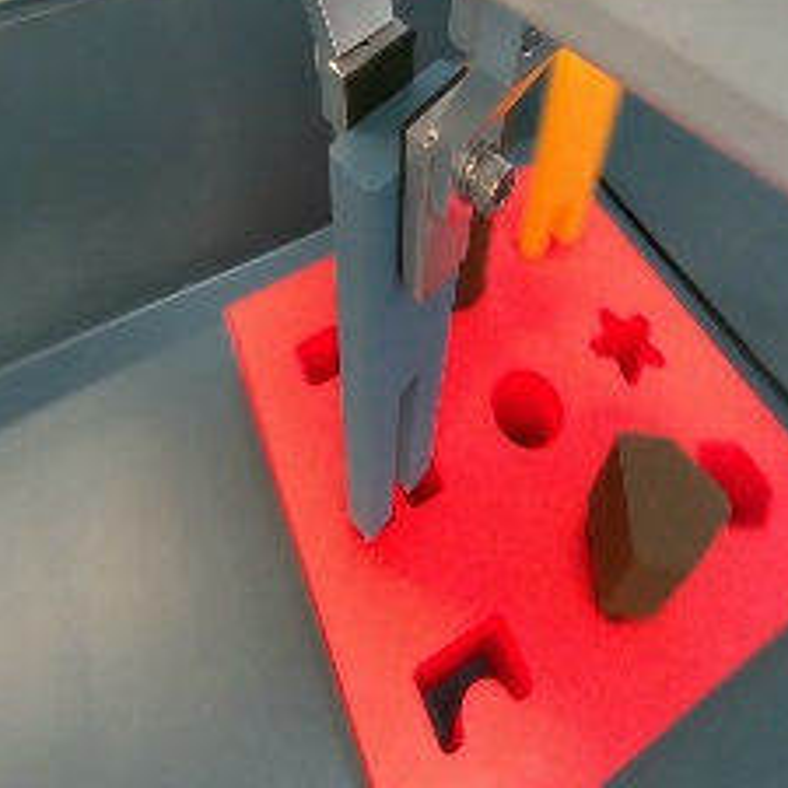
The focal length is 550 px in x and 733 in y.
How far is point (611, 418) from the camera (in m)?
0.269
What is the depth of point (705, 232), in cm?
36.7
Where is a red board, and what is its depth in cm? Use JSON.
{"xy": [488, 572], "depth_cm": 23.4}
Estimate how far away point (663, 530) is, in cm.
19.0
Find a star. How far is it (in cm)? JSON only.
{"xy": [625, 341], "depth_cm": 30.7}
